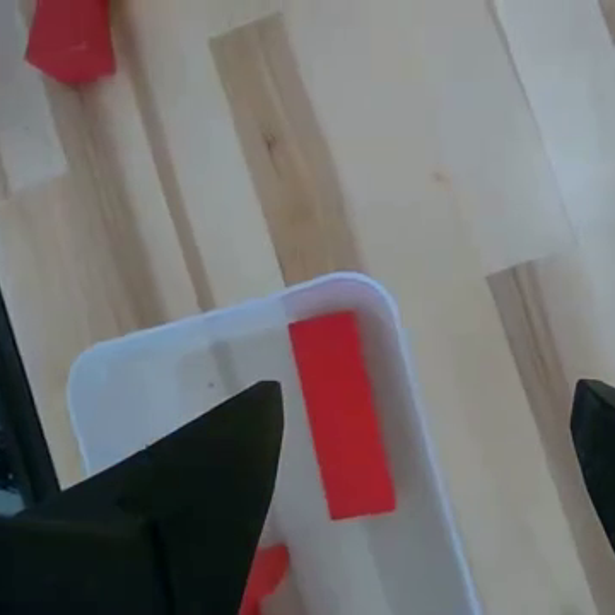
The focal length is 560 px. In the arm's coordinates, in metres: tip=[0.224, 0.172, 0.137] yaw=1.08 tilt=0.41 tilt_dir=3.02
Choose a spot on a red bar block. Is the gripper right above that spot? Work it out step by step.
Red bar block: at (342, 415)
Going straight down, the gripper lands at: (450, 358)
Error right in the picture ≈ -0.049 m
Error up in the picture ≈ -0.025 m
Picture right, in the arm's axes = (cos(yaw), sin(yaw)) = (cos(1.08), sin(1.08)) = (0.471, 0.882)
Picture up, in the arm's axes = (-sin(yaw), cos(yaw)) = (-0.882, 0.471)
Move = error right × picture right + error up × picture up = -0.049 × (0.471, 0.882) + (-0.025) × (-0.882, 0.471) = (-0.001, -0.055) m
New position = tip + move = (0.224, 0.172) + (-0.001, -0.055) = (0.223, 0.117) m
Length of the move = √((-0.001)² + (-0.055)²) = 0.055 m
Lined up (within 0.02 m)? 0.055 ≥ 0.02, so no
